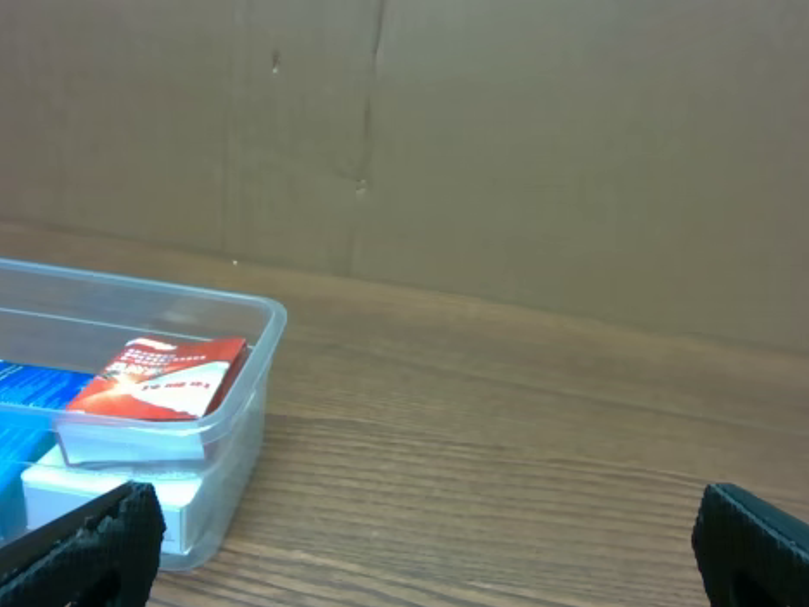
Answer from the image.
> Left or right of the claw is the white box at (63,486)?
left
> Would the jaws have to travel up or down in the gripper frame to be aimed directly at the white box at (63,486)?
down
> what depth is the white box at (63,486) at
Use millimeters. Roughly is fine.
267
